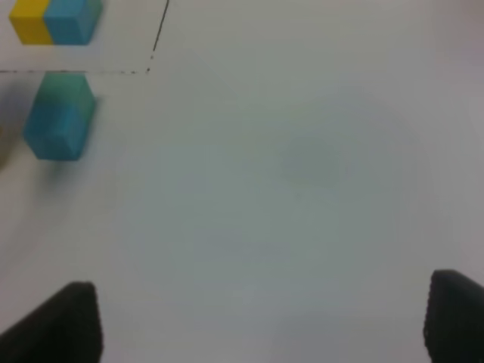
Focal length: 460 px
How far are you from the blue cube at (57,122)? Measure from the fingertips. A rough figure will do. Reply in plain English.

The distance from the fingertips to the blue cube at (57,122) is 358 millimetres.

